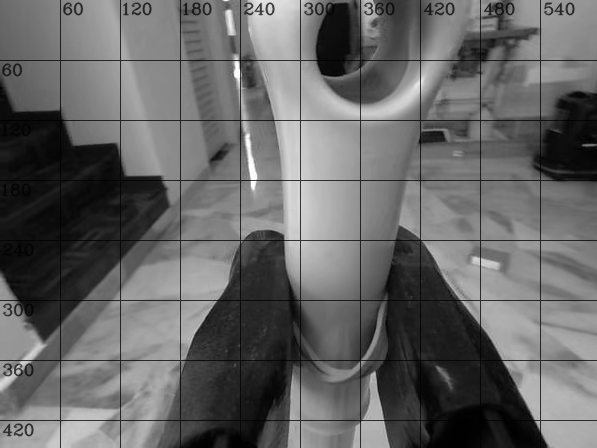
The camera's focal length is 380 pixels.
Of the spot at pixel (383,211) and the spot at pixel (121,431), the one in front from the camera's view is the spot at pixel (383,211).
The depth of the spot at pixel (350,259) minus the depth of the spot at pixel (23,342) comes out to -91.6 cm.
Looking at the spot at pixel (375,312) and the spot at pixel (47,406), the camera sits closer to the spot at pixel (375,312).
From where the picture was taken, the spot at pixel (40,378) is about 101.6 cm away.
